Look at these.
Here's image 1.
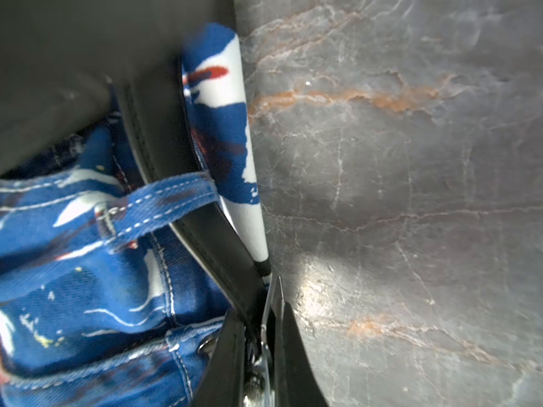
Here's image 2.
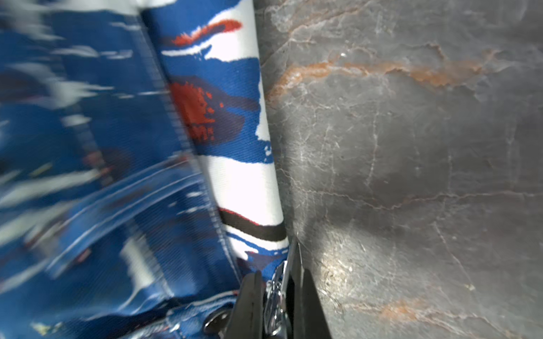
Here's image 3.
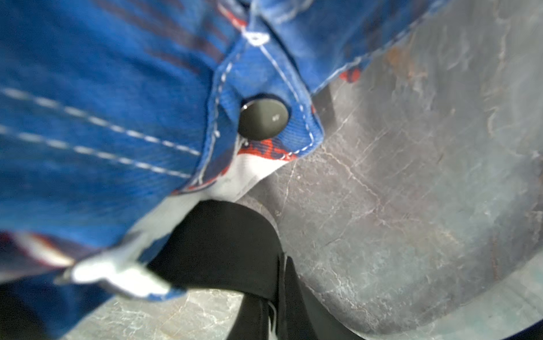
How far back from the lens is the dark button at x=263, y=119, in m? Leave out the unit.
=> 0.067
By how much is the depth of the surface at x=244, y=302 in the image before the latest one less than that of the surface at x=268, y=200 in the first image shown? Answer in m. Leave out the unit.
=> 0.037
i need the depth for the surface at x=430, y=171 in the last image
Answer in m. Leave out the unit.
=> 0.105
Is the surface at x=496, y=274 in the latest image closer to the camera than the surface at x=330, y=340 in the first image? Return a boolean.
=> false
